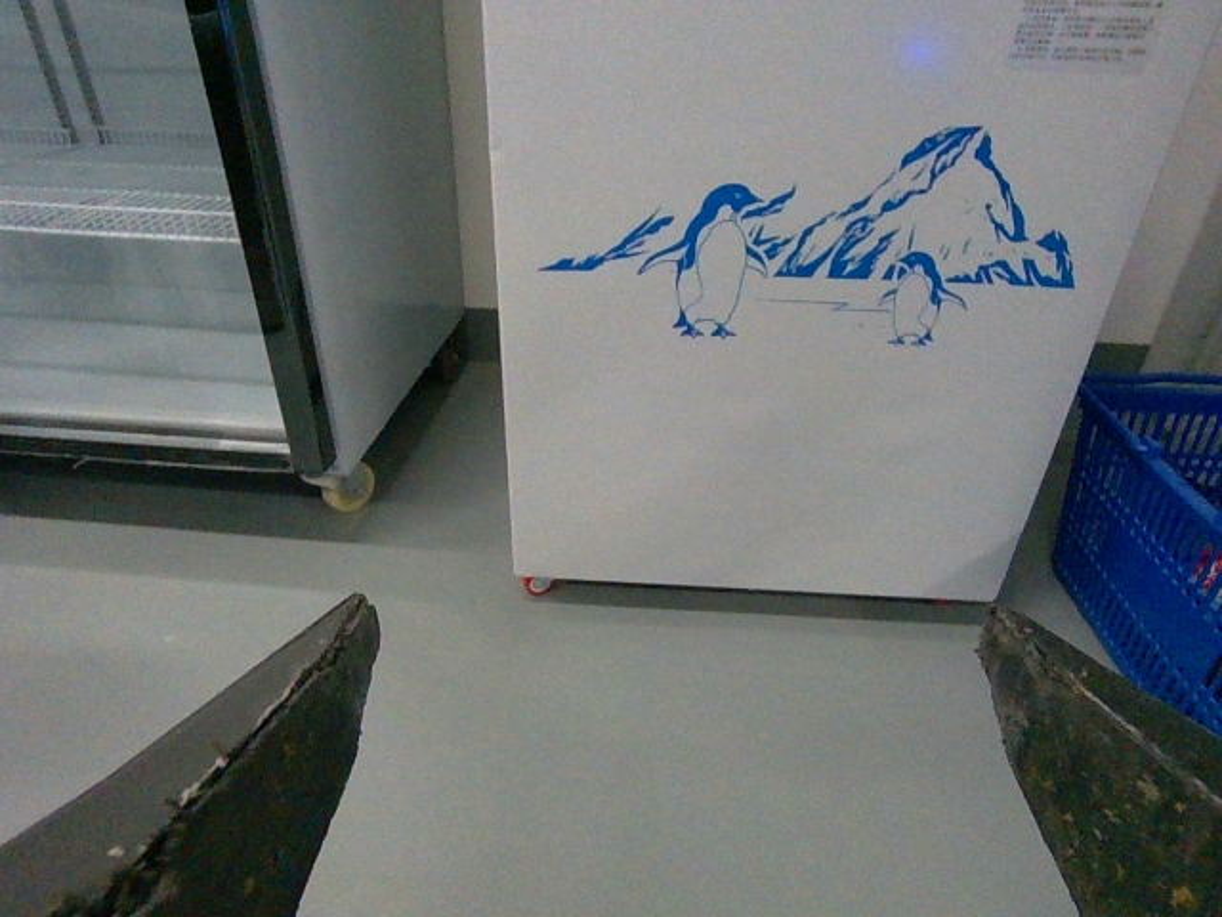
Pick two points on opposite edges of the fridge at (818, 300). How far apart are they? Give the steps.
Actual size ~ 48.2 cm
Edges: (501, 300), (1108, 300)
Apparent size = 1108 - 501 = 607 px
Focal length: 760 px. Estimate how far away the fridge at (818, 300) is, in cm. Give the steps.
Depth = focal length * actual size / apparent size = 760 * 48.2 / 607 = 60.3 cm
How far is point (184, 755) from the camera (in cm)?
6.9
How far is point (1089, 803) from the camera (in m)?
0.080
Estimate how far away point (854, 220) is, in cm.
57.8
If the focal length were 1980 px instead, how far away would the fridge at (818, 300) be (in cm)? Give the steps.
Depth = focal length * actual size / apparent size = 1980 * 48.2 / 607 = 157.2 cm
